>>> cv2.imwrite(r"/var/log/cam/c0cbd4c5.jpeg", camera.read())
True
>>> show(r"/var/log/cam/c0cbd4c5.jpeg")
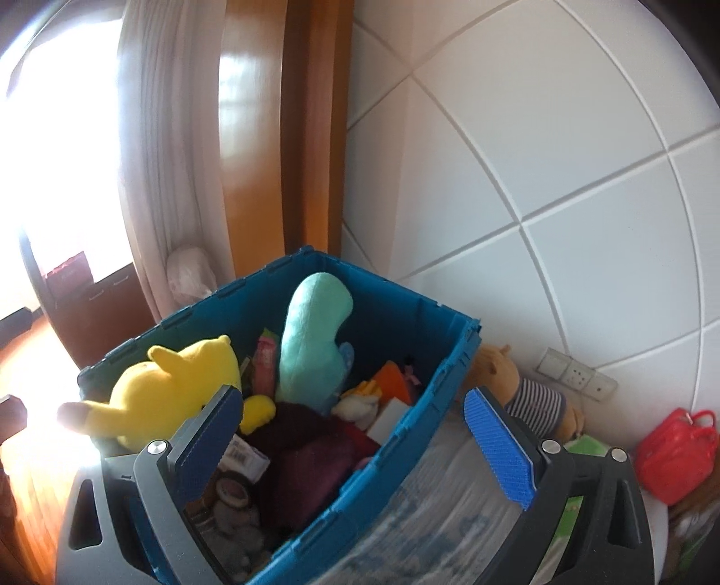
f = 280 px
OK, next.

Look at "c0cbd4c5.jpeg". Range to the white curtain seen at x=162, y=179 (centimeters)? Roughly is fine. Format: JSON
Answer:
{"answer_cm": 95}
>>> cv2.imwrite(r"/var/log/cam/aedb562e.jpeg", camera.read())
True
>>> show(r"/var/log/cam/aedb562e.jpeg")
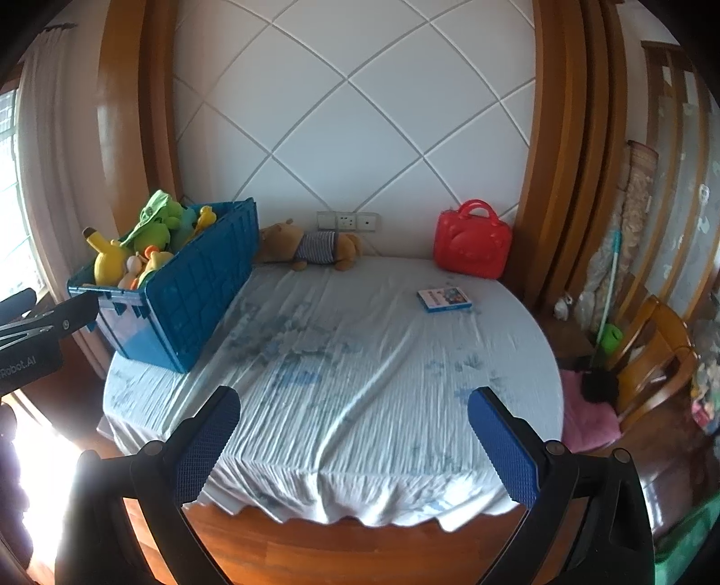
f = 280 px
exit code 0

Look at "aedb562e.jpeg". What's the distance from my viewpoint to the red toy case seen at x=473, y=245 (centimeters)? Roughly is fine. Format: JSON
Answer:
{"answer_cm": 94}
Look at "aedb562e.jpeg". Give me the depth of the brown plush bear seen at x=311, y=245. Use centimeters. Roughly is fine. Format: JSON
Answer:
{"answer_cm": 102}
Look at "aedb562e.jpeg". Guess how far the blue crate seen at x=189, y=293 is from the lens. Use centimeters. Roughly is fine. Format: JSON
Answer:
{"answer_cm": 55}
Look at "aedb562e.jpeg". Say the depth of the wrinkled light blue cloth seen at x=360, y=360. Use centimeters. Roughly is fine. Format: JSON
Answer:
{"answer_cm": 70}
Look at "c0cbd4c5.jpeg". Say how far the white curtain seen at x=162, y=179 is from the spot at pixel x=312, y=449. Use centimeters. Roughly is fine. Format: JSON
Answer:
{"answer_cm": 131}
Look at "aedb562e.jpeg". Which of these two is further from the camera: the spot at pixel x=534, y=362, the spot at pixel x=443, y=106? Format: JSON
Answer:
{"answer": "spot at pixel x=443, y=106"}
